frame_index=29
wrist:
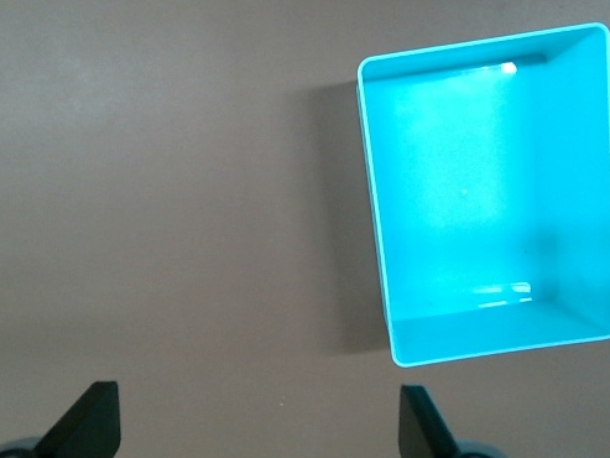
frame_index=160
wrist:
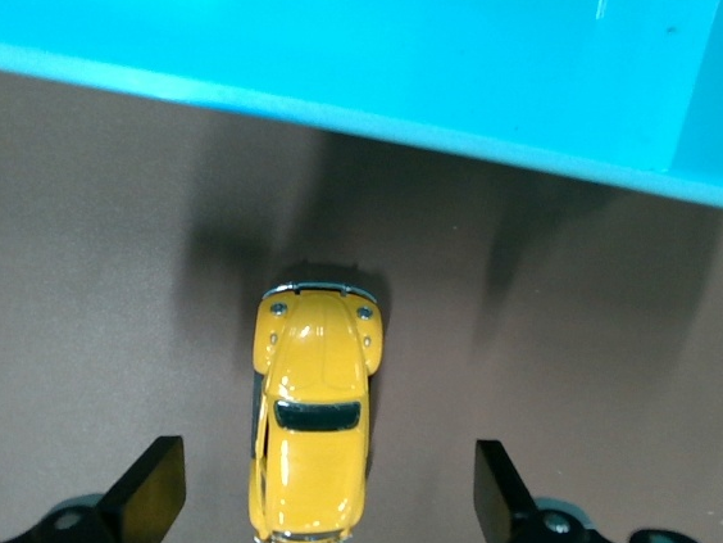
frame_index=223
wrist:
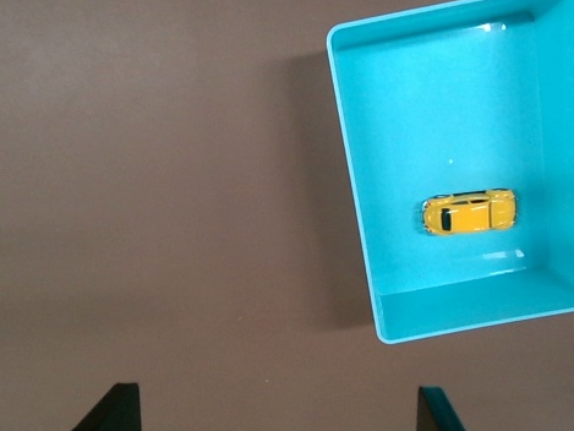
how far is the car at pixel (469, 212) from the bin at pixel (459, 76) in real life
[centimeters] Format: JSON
{"answer_cm": 15.5}
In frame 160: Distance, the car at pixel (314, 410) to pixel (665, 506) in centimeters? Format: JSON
{"answer_cm": 20.0}
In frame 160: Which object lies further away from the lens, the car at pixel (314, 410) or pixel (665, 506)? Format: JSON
{"answer": "pixel (665, 506)"}
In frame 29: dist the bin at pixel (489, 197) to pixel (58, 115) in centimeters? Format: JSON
{"answer_cm": 53.3}
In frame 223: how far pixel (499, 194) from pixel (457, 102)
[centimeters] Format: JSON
{"answer_cm": 11.7}
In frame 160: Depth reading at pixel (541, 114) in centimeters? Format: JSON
{"answer_cm": 19.8}
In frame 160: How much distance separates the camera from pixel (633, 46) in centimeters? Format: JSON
{"answer_cm": 19.7}
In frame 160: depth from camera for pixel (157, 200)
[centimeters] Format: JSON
{"answer_cm": 18.4}
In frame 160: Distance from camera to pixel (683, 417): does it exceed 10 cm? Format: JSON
{"answer": true}
